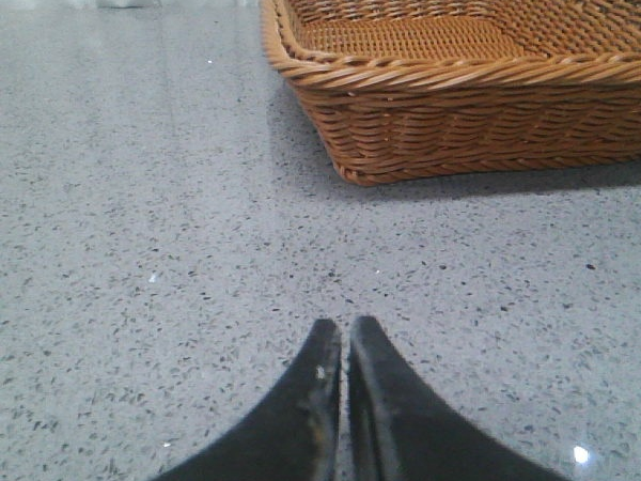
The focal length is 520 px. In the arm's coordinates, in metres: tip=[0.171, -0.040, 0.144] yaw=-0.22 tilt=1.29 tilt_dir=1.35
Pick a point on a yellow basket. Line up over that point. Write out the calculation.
Yellow basket: at (413, 86)
Going straight down, the gripper lands at: (333, 477)
Error right in the image ≈ 0.028 m
Error up in the image ≈ 0.123 m
Image right, in the arm's axes = (cos(yaw), sin(yaw)) = (cos(-0.22), sin(-0.22)) = (0.976, -0.218)
Image up, in the arm's axes = (-sin(yaw), cos(yaw)) = (0.218, 0.976)
Move = error right × image right + error up × image up = 0.028 × (0.976, -0.218) + 0.123 × (0.218, 0.976) = (0.054, 0.114) m
New position = tip + move = (0.171, -0.040) + (0.054, 0.114) = (0.225, 0.074) m
Length of the move = √(0.054² + 0.114²) = 0.126 m
Lined up before the move (within 0.02 m)? 0.126 ≥ 0.02, so no
